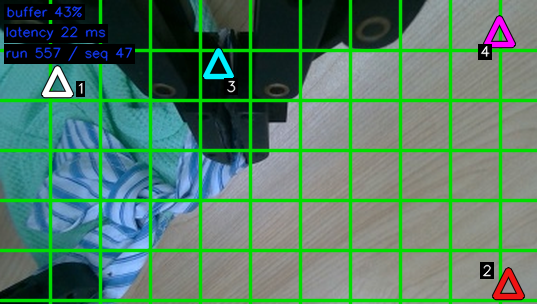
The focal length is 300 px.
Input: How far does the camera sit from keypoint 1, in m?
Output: 0.163
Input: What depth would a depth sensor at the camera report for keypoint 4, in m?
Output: 0.142
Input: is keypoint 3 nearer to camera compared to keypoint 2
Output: yes
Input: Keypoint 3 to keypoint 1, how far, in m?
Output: 0.134
